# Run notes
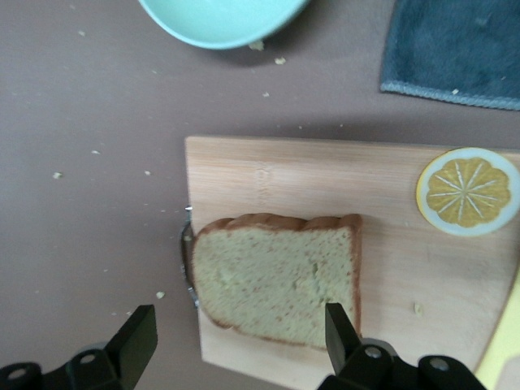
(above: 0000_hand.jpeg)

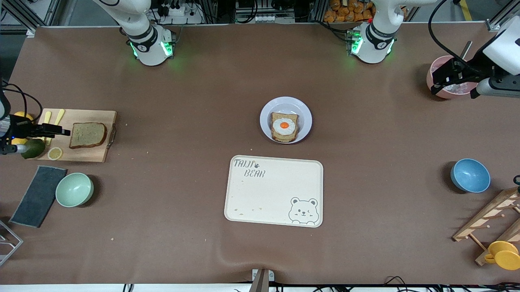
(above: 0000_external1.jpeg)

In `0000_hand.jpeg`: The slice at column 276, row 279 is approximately 5.6 in in width.
